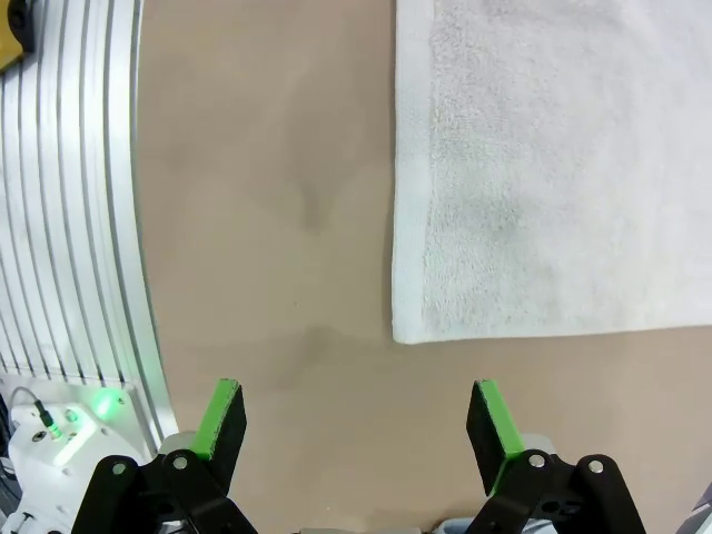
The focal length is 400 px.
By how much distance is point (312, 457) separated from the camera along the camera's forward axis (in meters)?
0.243

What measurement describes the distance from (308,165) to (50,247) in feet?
1.074

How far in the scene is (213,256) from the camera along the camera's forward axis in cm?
19.8

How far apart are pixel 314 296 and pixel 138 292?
0.231m

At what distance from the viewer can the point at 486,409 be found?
0.121 meters

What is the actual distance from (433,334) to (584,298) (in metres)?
0.095

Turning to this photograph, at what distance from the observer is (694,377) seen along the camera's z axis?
24.5cm

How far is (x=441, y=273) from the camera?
8.10 inches

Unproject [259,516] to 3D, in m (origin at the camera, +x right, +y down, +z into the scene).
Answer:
(-0.075, 0.184, 0.264)

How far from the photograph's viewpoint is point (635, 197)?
0.195 metres

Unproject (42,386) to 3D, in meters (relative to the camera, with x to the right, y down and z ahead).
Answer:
(-0.374, 0.132, 0.360)

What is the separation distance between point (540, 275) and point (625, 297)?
2.76 inches

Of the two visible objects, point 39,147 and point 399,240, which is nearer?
point 399,240

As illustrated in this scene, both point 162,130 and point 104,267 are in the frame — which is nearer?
point 162,130

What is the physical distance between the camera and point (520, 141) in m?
0.185

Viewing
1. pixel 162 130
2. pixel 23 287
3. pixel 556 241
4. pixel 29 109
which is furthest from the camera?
pixel 23 287

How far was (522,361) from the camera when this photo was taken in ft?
0.740

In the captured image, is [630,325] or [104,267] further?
[104,267]

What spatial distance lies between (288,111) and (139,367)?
325 mm

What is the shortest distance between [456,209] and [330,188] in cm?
6.3

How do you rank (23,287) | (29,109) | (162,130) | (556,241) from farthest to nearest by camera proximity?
(23,287), (29,109), (556,241), (162,130)

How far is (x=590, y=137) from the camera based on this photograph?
0.604 feet

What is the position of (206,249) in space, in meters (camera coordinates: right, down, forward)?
(-0.078, -0.013, 0.197)
